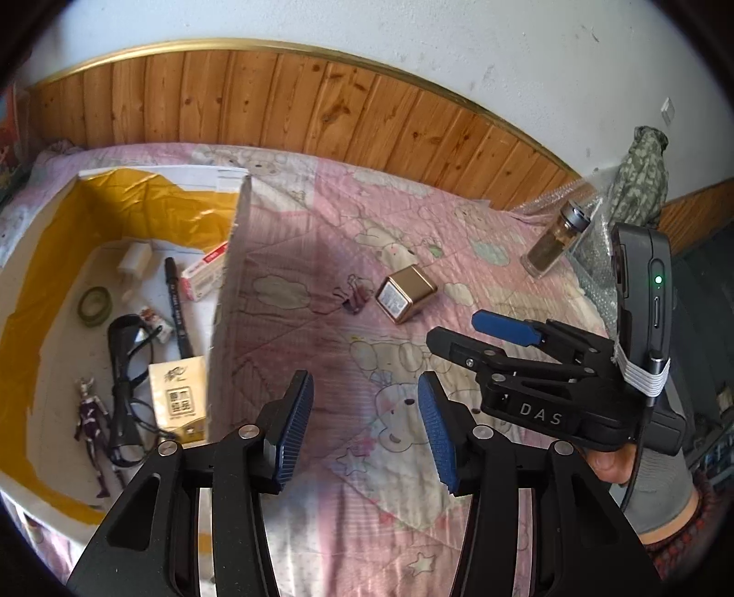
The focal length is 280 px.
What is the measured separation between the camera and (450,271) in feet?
1.418

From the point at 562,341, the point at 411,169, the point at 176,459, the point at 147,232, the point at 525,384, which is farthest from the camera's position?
the point at 411,169

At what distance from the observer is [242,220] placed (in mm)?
214

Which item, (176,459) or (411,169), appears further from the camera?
(411,169)

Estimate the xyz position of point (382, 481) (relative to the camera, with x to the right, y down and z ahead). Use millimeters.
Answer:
(17, 159, 220)

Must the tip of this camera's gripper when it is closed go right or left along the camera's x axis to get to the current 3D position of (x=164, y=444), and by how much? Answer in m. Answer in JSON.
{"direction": "left", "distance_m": 0.061}

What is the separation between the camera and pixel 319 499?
195mm

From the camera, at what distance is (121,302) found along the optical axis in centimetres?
22.4

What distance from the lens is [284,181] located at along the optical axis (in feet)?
1.429

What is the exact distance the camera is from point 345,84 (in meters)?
0.402

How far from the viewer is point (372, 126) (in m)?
0.483

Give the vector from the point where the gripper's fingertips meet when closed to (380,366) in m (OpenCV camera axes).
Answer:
(0.019, 0.031, 0.163)

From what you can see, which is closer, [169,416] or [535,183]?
[169,416]

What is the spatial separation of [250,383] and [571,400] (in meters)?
0.243

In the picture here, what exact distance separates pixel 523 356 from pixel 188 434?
1.404 feet

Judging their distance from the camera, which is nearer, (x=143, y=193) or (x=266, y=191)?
(x=143, y=193)

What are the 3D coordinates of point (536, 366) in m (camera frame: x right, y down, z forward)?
(0.088, 0.031, 0.123)

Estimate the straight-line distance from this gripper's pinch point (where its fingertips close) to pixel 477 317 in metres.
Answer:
0.130

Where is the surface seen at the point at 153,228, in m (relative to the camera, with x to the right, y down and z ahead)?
(-0.240, -0.087, 0.252)

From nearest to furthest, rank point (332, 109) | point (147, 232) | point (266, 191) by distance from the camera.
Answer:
1. point (147, 232)
2. point (266, 191)
3. point (332, 109)

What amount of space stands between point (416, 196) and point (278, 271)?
0.356 metres

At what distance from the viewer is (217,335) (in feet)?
0.453

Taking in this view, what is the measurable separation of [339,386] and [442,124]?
1.757ft

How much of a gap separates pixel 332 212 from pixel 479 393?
0.329m

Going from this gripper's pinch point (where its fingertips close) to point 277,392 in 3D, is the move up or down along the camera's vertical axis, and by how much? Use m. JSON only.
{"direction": "down", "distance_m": 0.045}

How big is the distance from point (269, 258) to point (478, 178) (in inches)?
21.38

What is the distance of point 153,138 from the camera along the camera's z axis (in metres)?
0.390
